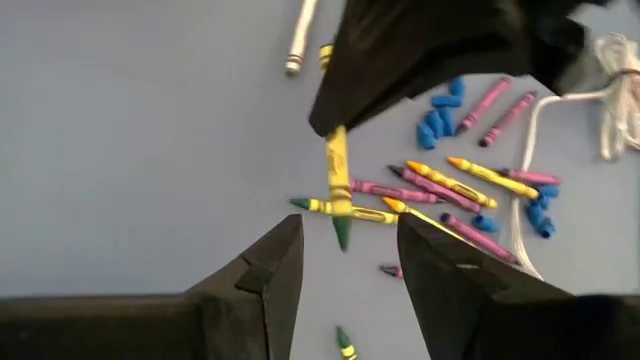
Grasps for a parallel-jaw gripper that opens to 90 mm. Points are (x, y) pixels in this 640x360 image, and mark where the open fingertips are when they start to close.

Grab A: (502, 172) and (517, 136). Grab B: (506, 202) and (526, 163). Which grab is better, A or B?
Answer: B

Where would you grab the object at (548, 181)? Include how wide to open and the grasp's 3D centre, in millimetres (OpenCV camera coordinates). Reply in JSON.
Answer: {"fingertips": [[499, 202], [518, 157]], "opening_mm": 49, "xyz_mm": [172, 0, 291]}

